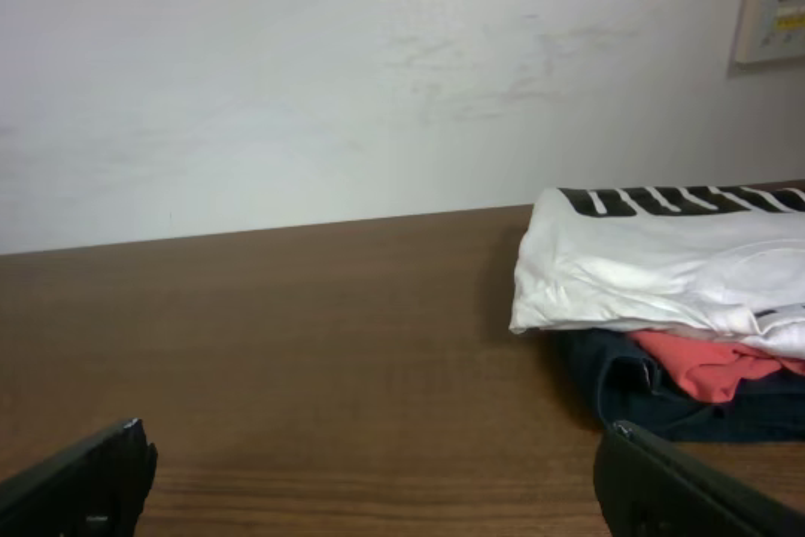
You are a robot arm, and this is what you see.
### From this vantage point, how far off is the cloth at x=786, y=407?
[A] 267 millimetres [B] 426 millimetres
A

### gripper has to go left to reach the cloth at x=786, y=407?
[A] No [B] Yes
A

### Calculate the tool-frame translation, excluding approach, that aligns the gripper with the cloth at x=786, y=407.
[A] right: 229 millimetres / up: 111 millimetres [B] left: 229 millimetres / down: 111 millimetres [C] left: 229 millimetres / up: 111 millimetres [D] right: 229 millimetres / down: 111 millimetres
D

